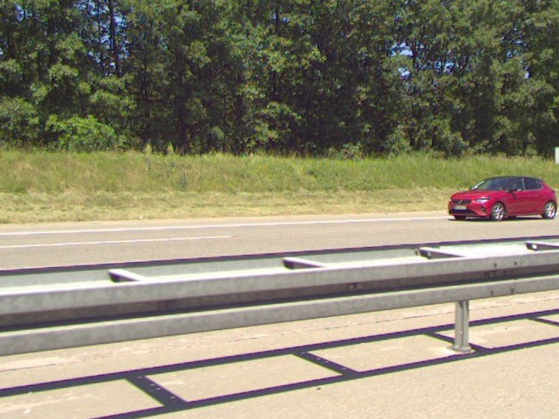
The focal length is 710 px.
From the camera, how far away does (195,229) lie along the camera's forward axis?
16890mm

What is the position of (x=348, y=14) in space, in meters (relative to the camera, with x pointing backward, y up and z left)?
(-44.63, 11.95, -4.31)

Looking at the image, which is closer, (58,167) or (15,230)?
(15,230)

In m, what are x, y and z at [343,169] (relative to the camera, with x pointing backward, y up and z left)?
(-32.30, 1.78, -2.87)

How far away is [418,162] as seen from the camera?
34839mm

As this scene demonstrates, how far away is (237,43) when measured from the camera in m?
45.3

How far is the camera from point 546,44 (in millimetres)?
54707

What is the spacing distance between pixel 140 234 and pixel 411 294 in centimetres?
1125

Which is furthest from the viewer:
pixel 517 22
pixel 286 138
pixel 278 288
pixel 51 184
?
pixel 517 22

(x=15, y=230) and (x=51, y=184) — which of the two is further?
(x=51, y=184)

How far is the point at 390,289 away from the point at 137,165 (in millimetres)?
23224

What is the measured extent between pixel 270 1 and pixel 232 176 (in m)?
21.8

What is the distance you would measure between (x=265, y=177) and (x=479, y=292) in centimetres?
2404

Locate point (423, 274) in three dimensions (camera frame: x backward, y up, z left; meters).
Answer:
(-5.06, -0.43, -0.99)

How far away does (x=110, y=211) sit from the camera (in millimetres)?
23186

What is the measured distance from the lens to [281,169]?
30.5m

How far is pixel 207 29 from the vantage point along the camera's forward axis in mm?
45535

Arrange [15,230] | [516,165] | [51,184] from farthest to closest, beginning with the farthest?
[516,165]
[51,184]
[15,230]

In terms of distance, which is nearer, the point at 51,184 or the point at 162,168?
the point at 51,184

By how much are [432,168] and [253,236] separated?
2145 cm

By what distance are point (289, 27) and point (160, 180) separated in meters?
26.3

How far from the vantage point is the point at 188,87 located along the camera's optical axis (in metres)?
41.5

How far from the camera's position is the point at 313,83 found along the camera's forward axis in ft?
152
